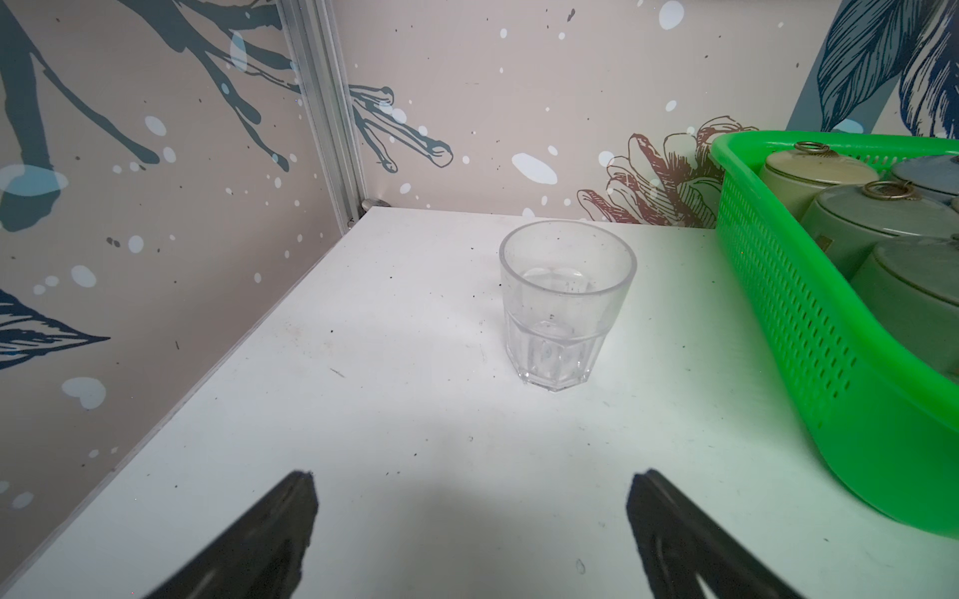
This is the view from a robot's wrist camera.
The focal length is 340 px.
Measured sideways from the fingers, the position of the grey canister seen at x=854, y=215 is 10.5 inches right.
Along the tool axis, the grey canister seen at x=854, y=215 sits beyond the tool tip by 6.7 inches.
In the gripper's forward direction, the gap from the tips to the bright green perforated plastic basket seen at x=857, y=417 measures 2.3 inches.
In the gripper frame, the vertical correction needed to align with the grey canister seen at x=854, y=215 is 1.1 inches up.
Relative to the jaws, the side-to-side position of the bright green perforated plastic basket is 7.5 inches right.
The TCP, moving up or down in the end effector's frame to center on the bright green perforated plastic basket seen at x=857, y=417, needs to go 1.5 inches down.
